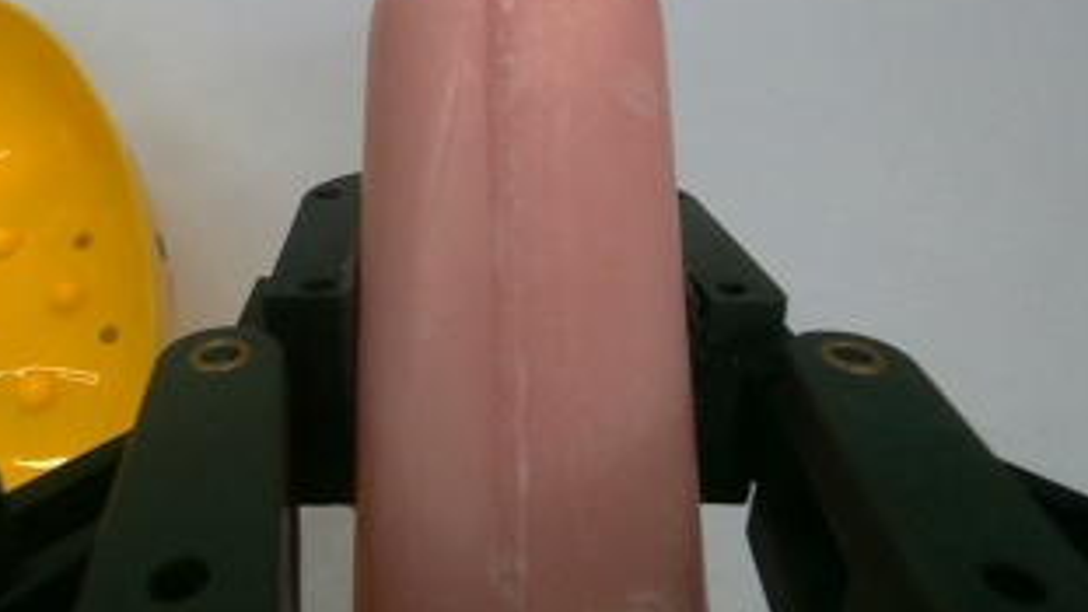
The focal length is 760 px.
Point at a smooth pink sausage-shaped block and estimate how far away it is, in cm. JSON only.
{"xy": [530, 533], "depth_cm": 6.7}
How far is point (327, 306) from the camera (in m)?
0.08
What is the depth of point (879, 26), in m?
0.24
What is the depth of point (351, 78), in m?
0.22
